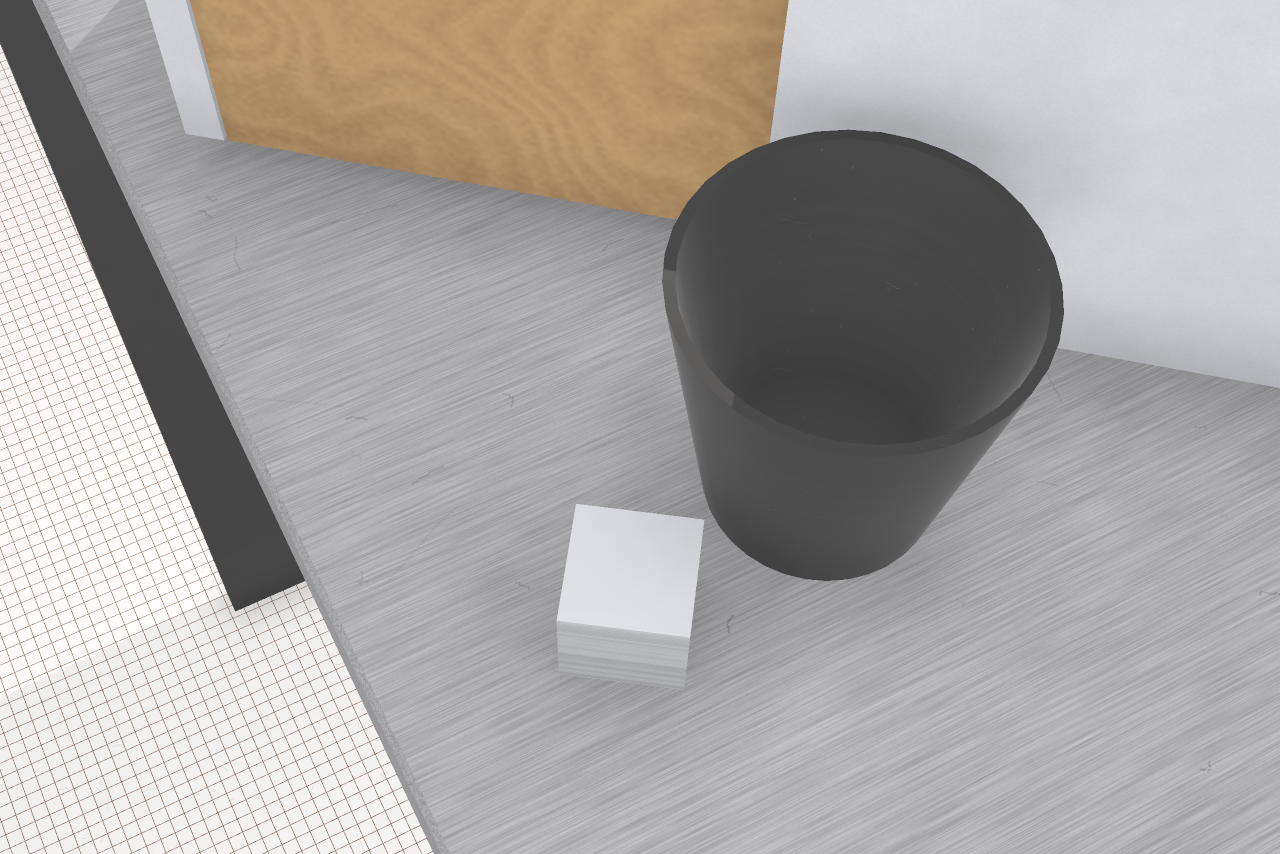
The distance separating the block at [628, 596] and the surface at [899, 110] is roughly 5.4in.
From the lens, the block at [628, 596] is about 16.3in away.
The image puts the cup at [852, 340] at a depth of 18.4in.
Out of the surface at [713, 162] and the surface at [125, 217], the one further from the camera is the surface at [125, 217].
